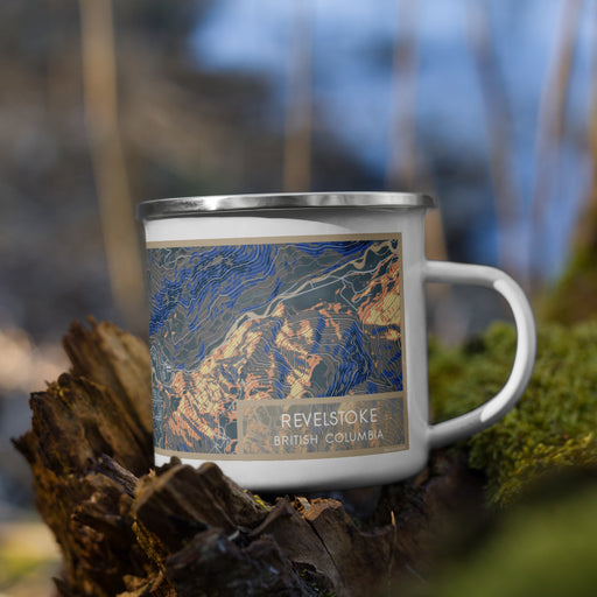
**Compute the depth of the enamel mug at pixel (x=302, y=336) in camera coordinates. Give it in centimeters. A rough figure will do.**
28 centimeters

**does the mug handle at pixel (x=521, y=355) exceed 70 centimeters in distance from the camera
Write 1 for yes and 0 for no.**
0

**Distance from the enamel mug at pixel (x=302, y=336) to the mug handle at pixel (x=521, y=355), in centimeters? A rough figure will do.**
7 centimeters

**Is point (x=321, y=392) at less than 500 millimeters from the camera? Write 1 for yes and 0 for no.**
1

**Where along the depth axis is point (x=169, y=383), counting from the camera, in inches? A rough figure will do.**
12 inches

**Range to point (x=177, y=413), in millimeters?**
294 millimeters

